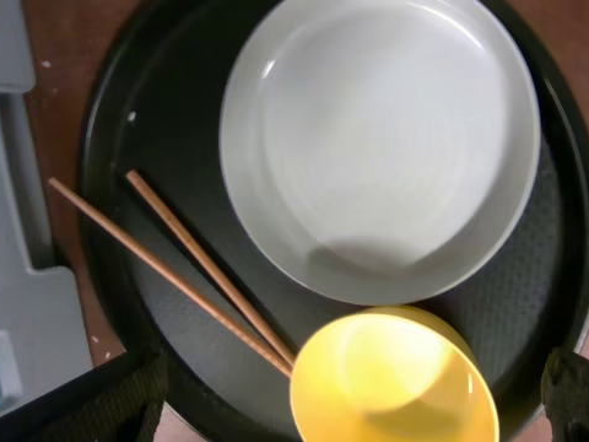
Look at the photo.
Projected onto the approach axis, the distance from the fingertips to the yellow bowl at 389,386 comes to 0.126 metres.
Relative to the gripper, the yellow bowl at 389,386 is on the right.
